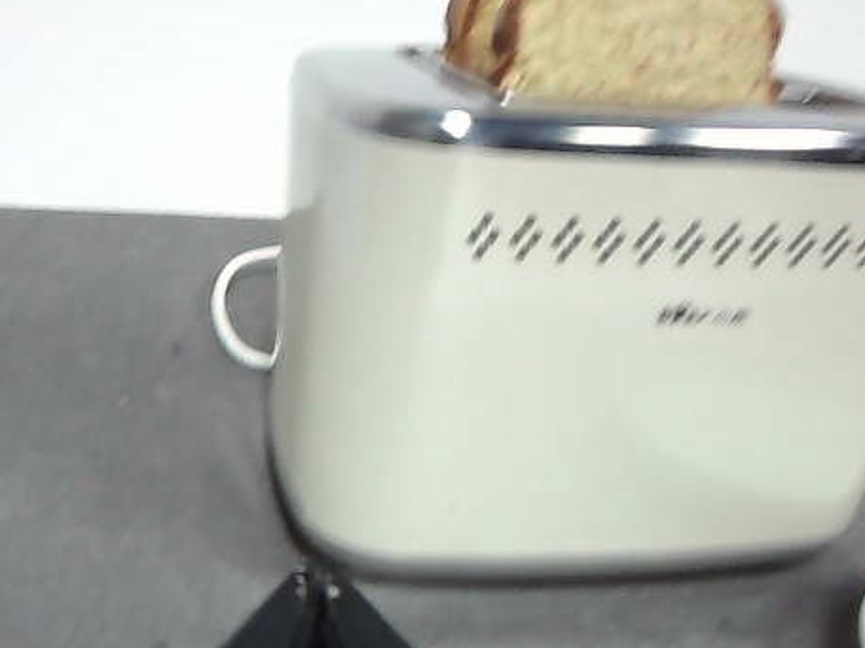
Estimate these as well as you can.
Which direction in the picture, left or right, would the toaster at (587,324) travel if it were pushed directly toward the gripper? left
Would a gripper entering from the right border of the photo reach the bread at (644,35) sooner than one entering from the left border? yes
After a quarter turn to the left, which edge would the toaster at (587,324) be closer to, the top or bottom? top
